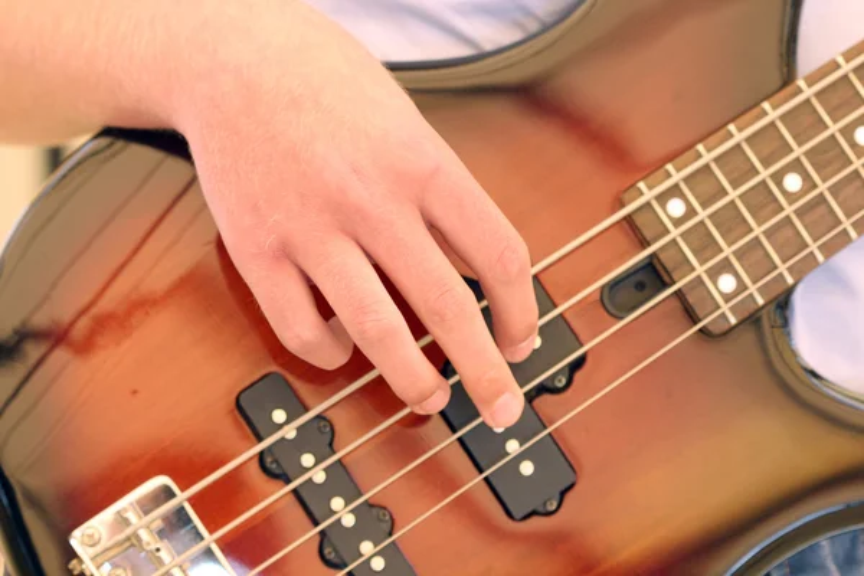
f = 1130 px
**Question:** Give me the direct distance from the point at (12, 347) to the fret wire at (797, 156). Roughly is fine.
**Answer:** about 11 inches

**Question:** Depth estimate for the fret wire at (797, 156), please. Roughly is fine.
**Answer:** about 16 inches

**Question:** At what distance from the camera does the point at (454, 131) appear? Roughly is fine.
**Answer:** about 16 inches

